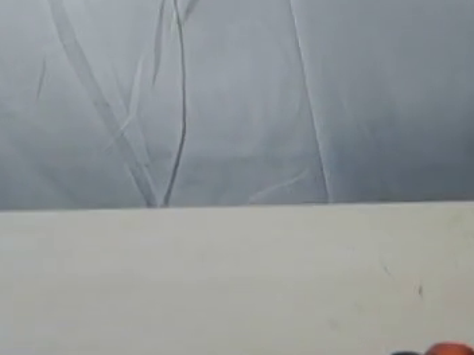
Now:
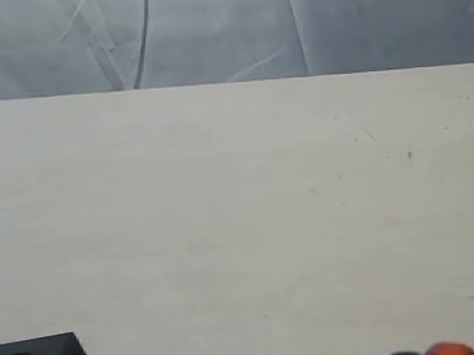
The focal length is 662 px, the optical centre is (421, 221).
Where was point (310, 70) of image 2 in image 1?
[330, 197]
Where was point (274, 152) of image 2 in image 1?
[296, 282]
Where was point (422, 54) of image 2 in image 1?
[432, 186]
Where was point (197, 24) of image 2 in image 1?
[229, 149]
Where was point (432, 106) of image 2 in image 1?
[442, 244]
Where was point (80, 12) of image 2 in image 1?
[123, 132]
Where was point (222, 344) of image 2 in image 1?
out of view
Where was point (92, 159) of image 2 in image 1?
[129, 279]
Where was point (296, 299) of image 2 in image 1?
out of view
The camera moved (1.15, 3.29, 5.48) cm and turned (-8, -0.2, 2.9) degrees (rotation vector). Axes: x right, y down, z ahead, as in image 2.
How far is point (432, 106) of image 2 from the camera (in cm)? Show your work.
Same point in image 1: (442, 244)
Lens distortion: small
Without the rotation = (442, 244) rotated by (8, 0.2, -2.9) degrees = (443, 150)
Parallax in y = 150 - 106 = 44 px
Pixels from centre = 150 - 221 = -71 px
Depth = (focal length * move down - pixels from centre * move ahead) / parallax = (662 * 3.29 - (-71) * 5.48) / 44 = (2177.98 - (-389.08)) / 44 = 2567.06 / 44 = 58.3 cm
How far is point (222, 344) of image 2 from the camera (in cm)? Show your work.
Same point in image 1: out of view, so can't triangulate
Estimated depth ≈ 36.3 cm
